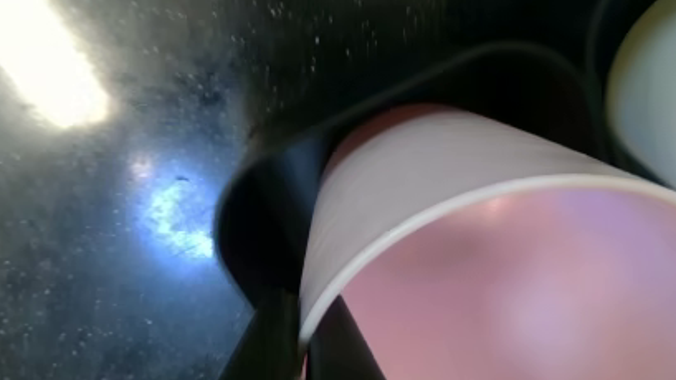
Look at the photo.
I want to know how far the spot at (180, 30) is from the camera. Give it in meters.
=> Around 0.140 m.
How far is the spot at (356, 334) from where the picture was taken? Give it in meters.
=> 0.084 m from the camera.
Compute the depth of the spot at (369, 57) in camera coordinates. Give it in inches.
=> 6.1 in from the camera.
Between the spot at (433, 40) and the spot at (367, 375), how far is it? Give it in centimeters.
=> Looks like 11.1 cm.
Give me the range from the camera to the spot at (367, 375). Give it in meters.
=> That's 0.074 m.
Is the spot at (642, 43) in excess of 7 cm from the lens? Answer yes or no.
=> yes
